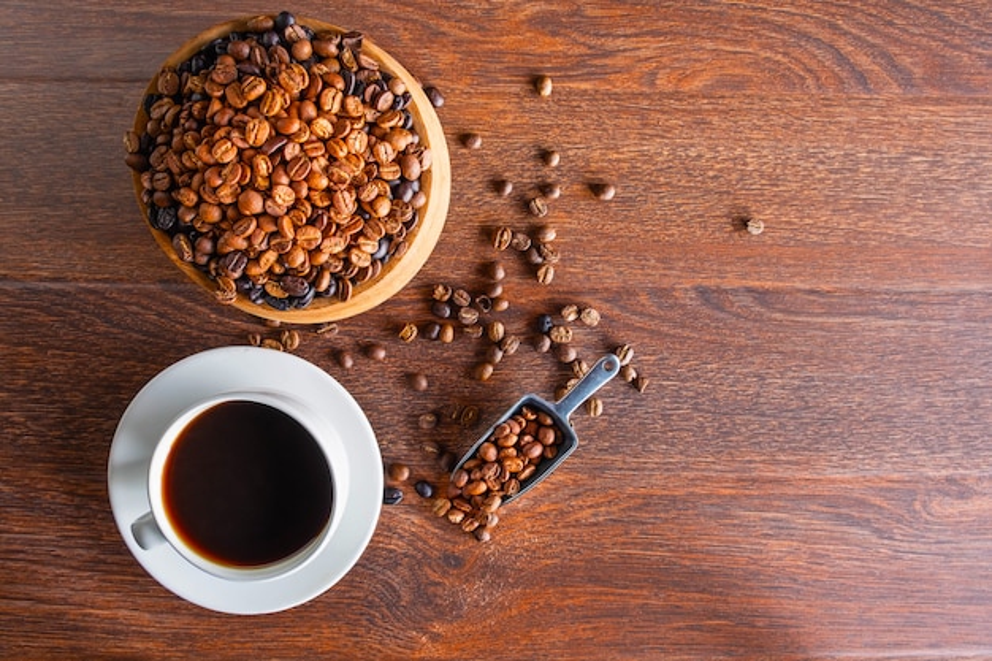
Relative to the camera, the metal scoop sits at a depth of 79.6 cm.
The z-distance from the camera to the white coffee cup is 73.5 cm.
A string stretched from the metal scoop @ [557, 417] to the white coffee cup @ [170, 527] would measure 21.8 cm.
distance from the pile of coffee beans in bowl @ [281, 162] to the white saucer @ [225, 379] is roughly 12.9 cm
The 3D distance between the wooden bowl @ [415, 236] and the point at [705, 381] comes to 19.9 cm.
